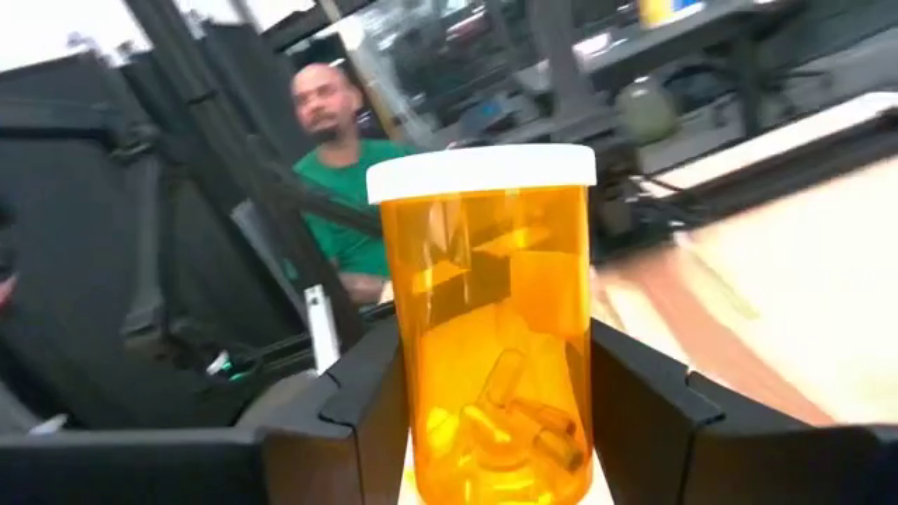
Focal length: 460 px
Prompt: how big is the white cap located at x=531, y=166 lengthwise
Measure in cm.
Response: About 4.1 centimeters

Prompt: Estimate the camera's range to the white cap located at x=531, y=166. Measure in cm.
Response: About 7.3 centimeters

